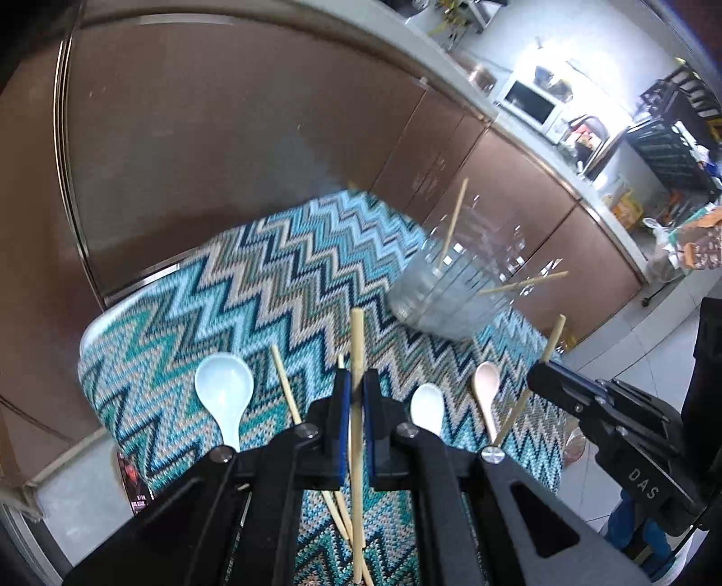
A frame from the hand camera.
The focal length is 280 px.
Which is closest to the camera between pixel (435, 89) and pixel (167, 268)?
Pixel (167, 268).
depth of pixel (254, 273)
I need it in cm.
32.0 centimeters.
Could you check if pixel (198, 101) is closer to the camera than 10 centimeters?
Nope.
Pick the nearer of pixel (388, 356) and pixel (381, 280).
Pixel (388, 356).
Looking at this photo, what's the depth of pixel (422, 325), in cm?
35.6 centimeters.
